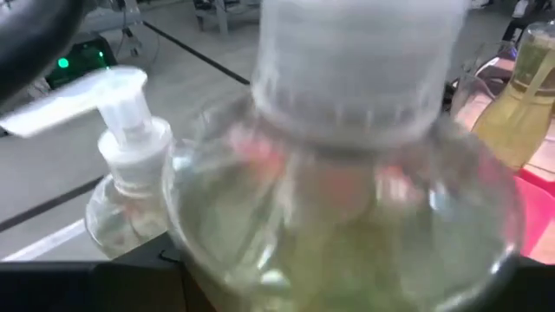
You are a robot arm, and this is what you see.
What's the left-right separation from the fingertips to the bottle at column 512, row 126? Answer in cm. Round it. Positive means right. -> 25
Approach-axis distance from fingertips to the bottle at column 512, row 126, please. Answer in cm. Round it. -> 20
